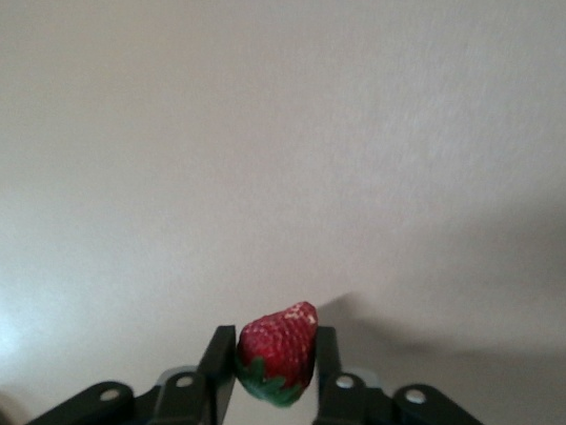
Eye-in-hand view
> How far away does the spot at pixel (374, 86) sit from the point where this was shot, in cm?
Approx. 16.4 cm.
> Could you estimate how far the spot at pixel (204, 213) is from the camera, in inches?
Approx. 8.7 in.
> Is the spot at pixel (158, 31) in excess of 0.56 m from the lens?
No.
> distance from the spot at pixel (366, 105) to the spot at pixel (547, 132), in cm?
Approx. 6.7 cm.
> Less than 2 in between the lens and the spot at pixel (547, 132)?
No.
